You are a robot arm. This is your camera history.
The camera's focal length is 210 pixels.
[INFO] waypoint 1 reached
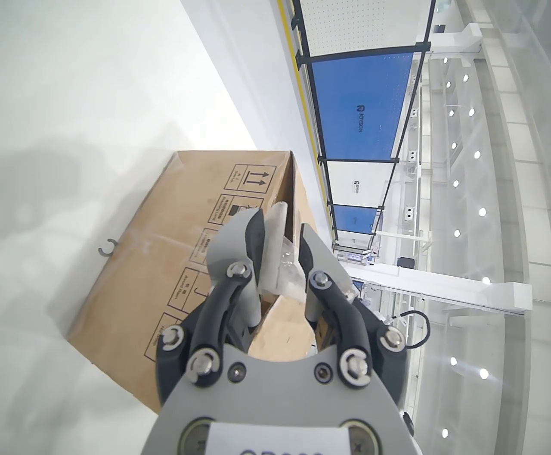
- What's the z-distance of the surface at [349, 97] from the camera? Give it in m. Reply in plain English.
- 2.18 m.
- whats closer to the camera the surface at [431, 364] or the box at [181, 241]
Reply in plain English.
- It's the box at [181, 241].
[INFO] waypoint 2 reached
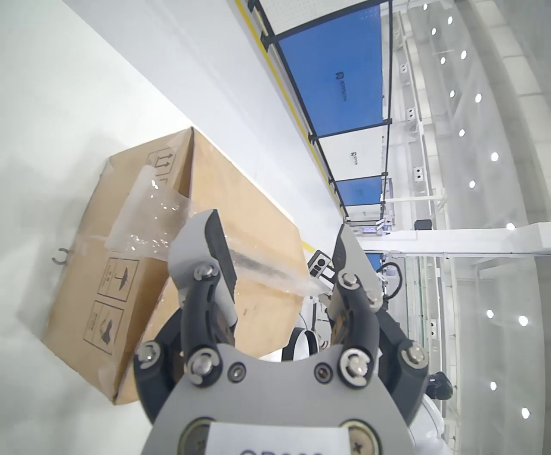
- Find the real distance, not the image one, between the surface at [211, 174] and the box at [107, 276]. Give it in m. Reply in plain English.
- Best guess: 0.13 m.
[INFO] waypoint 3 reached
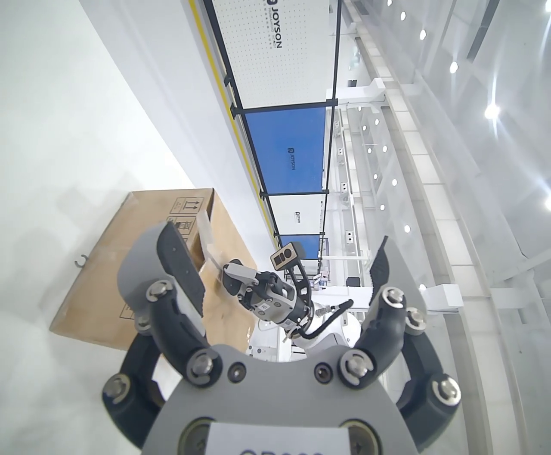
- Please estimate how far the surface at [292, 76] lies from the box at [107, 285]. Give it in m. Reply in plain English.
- Somewhere around 2.31 m.
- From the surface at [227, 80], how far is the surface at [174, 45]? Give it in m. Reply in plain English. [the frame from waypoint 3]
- Best guess: 0.77 m.
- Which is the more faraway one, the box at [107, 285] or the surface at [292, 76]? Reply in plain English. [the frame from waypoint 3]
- The more distant is the surface at [292, 76].
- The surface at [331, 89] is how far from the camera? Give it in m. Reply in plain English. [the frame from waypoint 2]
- Around 2.31 m.
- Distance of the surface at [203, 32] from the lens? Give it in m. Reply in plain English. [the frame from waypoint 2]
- Approximately 1.21 m.
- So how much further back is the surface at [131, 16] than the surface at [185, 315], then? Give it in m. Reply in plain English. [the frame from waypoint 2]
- About 0.75 m.
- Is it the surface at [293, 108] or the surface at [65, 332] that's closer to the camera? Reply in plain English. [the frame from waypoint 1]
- The surface at [65, 332], it seems.
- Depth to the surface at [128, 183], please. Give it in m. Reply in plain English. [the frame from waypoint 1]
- I'd estimate 0.22 m.
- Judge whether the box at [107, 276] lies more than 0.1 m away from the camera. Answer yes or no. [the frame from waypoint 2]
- Yes.
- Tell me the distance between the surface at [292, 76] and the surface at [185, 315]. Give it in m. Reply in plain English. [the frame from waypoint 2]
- Around 2.72 m, point to point.
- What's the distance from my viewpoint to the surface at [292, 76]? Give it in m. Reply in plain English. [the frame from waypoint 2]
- Close to 2.20 m.
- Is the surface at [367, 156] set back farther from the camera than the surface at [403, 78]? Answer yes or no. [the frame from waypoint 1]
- Yes.
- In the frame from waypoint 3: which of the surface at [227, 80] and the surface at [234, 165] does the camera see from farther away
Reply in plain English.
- I'd go with the surface at [234, 165].
